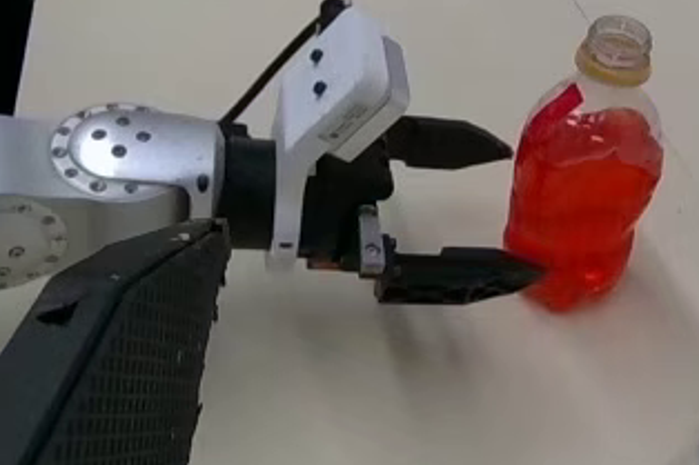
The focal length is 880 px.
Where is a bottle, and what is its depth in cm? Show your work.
Location: (588, 183)
Edges: (521, 135), (655, 189)
Span in the image = sqrt((655 - 521)^2 + (189 - 135)^2) = 144 px
True span: about 6.5 cm
Depth = focal length * true span / span in the image = 880 * 6.5 / 144 = 39.7 cm
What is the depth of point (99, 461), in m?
0.068
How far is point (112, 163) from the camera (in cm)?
32.8
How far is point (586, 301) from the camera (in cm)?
44.8
